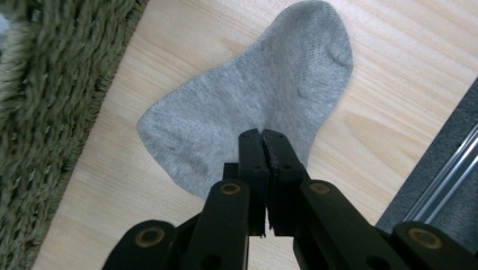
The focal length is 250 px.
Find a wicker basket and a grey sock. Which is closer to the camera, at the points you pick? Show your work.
Wicker basket: at (69, 35), depth ≈ 9.3 cm
Grey sock: at (274, 89), depth ≈ 14.0 cm
Comparison: 9.3 < 14.0
Answer: wicker basket
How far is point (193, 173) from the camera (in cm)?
16.1
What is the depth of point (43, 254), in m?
0.171
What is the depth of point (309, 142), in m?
0.153
